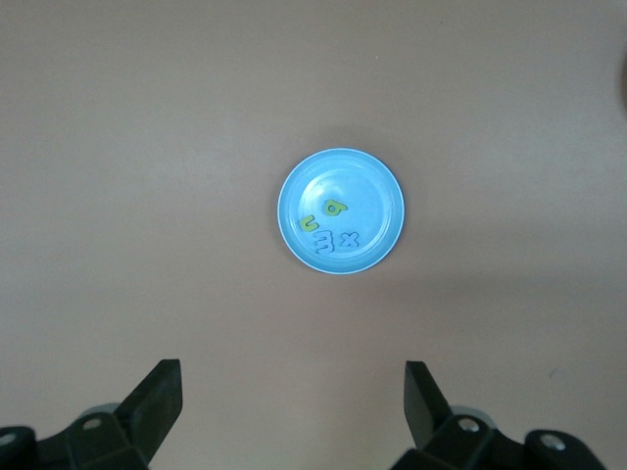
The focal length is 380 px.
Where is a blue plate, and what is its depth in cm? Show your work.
Pixel: (340, 211)
Endpoints: (296, 255), (385, 166)
Apparent size = sqrt((385 - 296)^2 + (255 - 166)^2) = 126 px
Physical size ≈ 20.0 cm
Distance = focal length * physical size / apparent size = 380 * 20.0 / 126 = 60.3 cm
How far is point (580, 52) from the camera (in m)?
0.578
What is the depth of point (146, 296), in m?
0.657
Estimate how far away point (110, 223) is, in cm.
64.4
